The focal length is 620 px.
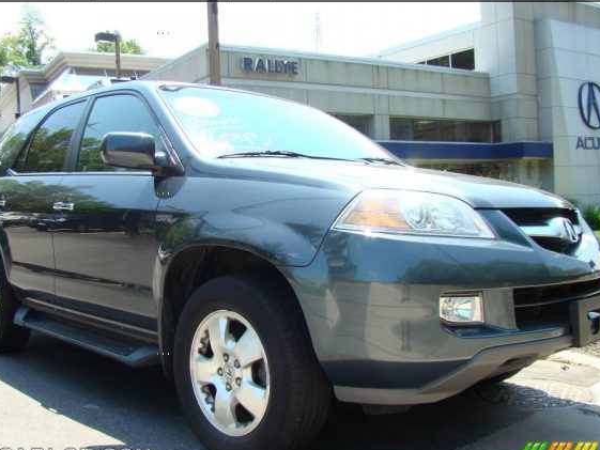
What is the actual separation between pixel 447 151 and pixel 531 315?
22404 mm

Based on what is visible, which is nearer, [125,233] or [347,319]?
[347,319]

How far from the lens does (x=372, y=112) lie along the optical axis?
22951 millimetres

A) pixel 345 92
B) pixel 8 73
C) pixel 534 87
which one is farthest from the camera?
pixel 8 73

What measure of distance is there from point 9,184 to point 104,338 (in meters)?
1.67

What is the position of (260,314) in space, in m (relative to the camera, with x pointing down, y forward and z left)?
(0.39, 2.70, 0.17)

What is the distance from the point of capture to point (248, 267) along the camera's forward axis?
308cm

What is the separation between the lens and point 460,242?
2533mm

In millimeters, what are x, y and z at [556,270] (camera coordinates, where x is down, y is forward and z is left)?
(198, 2699, -1102)

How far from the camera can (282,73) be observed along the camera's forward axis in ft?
66.8

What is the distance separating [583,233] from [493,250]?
0.93 metres

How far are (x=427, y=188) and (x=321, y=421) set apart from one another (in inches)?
44.2

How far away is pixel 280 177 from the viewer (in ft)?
9.42

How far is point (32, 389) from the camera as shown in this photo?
412 centimetres

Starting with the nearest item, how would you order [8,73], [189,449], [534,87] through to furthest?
[189,449] < [534,87] < [8,73]

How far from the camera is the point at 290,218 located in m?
2.69

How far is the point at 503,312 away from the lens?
2542mm

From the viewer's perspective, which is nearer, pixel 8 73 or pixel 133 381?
pixel 133 381

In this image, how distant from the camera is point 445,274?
8.02ft

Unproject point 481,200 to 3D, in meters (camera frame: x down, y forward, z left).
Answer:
(-0.11, 2.76, -0.80)

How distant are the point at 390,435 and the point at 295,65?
1843cm

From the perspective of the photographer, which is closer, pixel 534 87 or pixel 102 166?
pixel 102 166

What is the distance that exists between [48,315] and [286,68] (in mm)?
17032
